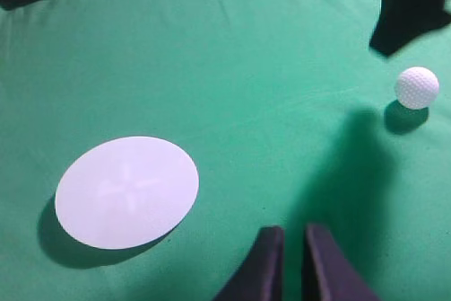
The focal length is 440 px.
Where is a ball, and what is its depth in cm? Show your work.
Position in the image: (417, 86)
Opposite edges: (395, 88), (438, 88)
Size in the image = 438 − 395 = 43 px
Actual size ≈ 3.8 cm
Distance = focal length × actual size ÷ size in the image = 440 × 3.8 ÷ 43 = 38.9 cm
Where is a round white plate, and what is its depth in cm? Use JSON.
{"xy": [130, 189], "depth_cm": 39.0}
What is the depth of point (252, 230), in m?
0.36
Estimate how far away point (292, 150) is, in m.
0.41
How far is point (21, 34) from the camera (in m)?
0.58
